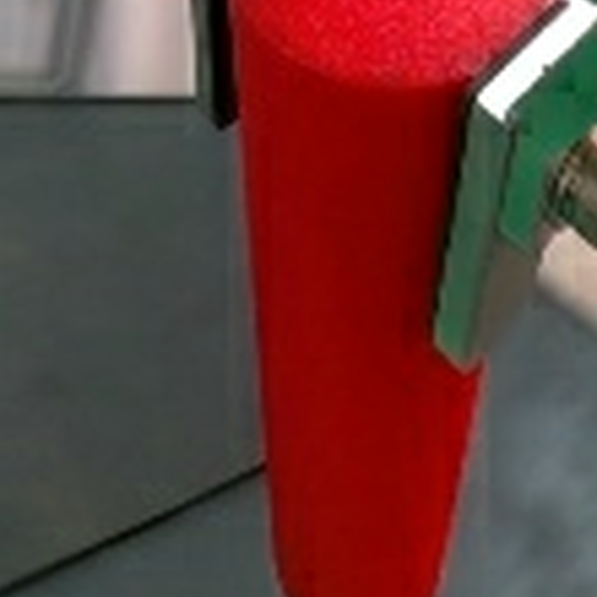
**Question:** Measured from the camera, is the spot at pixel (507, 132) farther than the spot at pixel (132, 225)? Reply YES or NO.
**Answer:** NO

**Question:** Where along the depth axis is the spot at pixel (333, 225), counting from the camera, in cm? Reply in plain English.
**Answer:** Depth: 13.5 cm.

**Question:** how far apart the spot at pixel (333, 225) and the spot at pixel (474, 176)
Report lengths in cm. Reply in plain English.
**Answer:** It comes to 2.4 cm.

